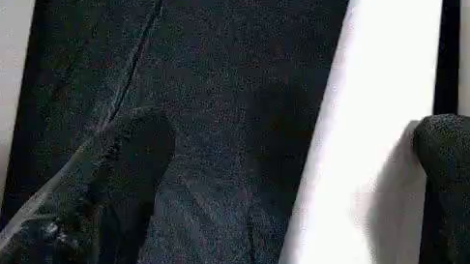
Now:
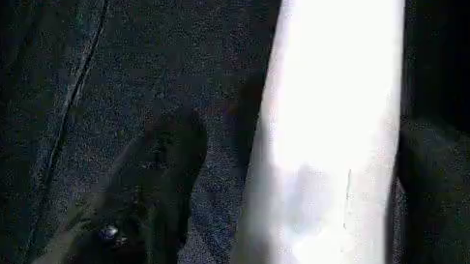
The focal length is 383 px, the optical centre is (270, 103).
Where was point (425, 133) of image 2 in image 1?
on the gripper
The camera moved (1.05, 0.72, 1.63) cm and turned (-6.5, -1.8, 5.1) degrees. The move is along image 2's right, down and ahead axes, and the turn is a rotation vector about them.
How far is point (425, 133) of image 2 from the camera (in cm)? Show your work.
Match in image 1: it moves with the camera, so can't triangulate
Depth by eye ~ 9.2 cm
